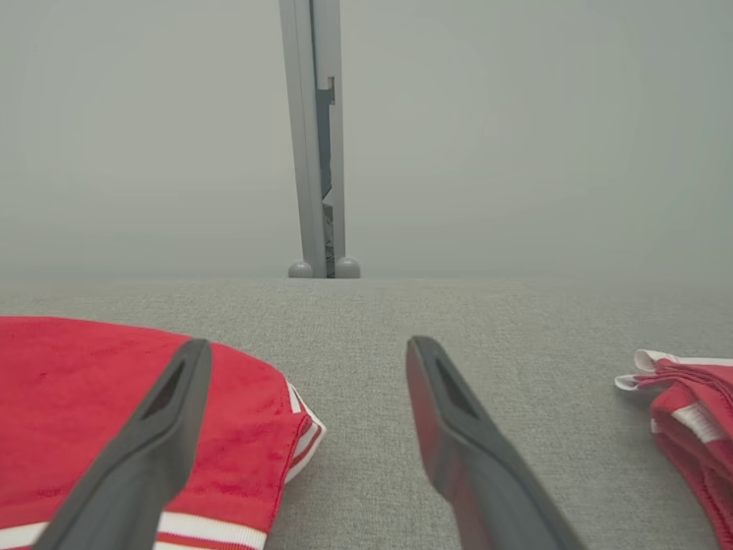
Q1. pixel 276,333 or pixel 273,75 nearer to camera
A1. Pixel 276,333

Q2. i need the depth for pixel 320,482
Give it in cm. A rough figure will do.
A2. 24 cm

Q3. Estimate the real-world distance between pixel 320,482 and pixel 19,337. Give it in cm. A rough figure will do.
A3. 18 cm

